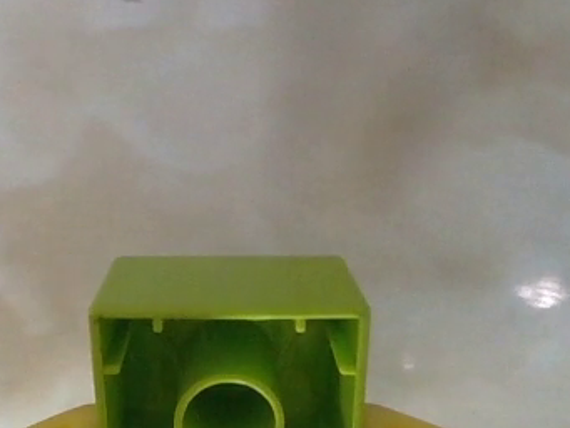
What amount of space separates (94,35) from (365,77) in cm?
4.6

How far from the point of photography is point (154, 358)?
8.8cm

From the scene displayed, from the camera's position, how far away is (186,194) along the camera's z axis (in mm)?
113

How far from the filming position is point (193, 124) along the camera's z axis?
11.0 cm

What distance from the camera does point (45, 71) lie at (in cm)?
10.7

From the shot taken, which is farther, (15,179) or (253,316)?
(15,179)

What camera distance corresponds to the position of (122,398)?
0.086 metres

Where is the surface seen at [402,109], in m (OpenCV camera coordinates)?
(0.019, -0.017, 0.111)

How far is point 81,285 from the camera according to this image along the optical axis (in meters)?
0.115

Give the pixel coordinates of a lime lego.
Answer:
(229, 340)

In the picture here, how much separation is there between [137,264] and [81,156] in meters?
0.029

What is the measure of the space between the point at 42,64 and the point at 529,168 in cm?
8.4

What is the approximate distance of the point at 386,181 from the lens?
4.47 inches

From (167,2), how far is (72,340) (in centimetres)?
6.2

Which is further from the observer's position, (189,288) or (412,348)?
(412,348)

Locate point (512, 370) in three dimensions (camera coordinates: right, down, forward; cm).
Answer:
(4.0, 2.8, 12.2)

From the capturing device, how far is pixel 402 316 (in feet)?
0.390
